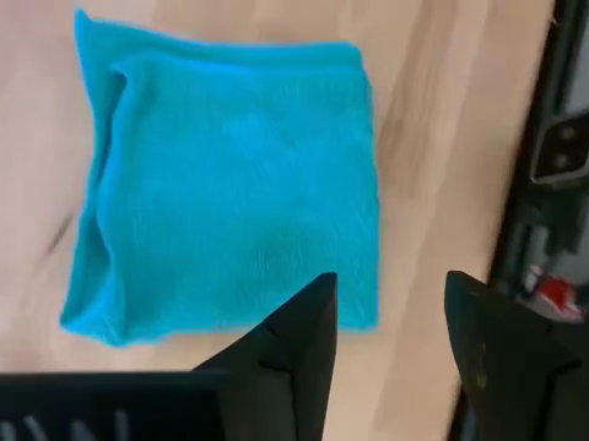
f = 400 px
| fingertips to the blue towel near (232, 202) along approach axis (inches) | 4.1 |
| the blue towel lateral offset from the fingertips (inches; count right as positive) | -2.9 |
